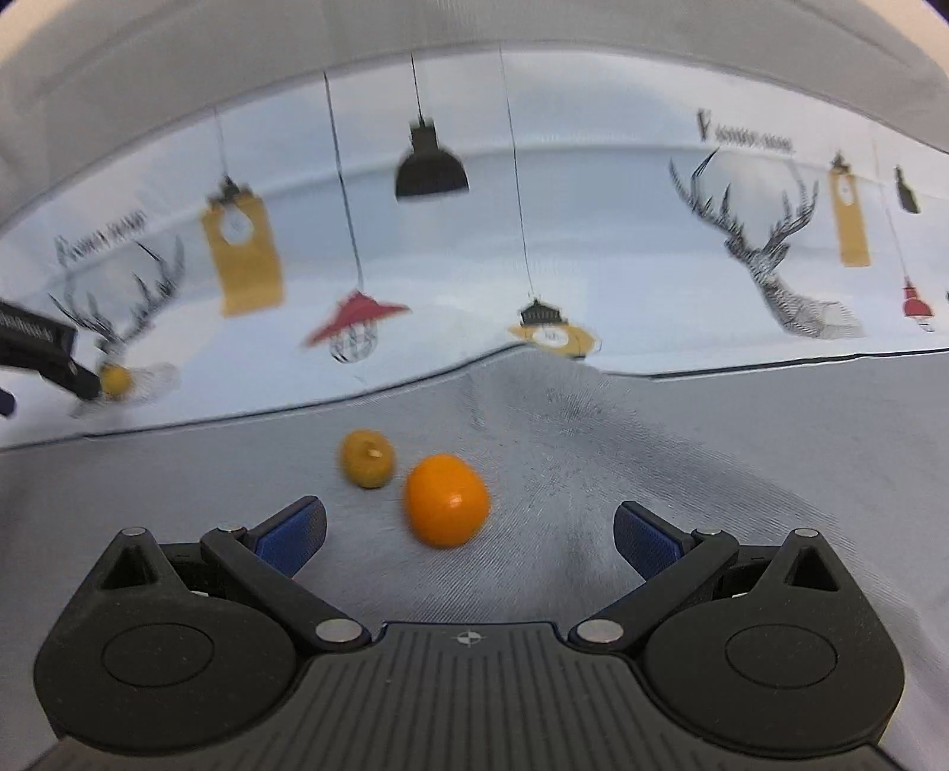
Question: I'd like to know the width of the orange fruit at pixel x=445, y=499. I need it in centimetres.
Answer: About 3.7 cm.

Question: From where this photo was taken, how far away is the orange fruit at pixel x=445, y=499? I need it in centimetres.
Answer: I'd estimate 16.6 cm.

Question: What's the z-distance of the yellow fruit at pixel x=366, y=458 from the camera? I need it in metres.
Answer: About 0.194 m.

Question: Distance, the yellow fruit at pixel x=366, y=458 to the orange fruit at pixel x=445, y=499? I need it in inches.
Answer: I get 1.9 in.

